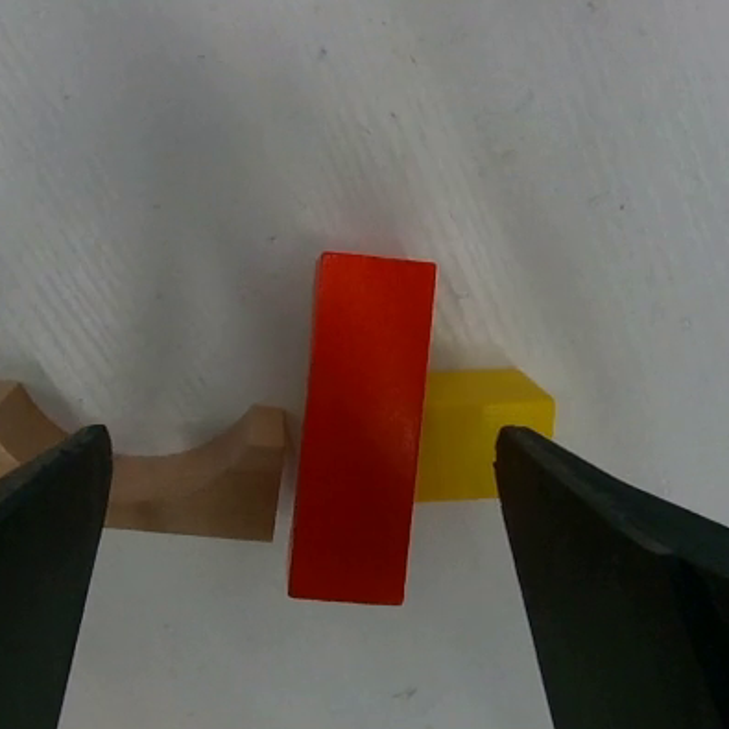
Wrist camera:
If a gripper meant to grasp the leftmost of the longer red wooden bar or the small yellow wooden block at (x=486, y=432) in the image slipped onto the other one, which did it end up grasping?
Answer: The small yellow wooden block.
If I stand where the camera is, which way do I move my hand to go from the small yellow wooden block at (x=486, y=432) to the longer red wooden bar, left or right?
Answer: Left.
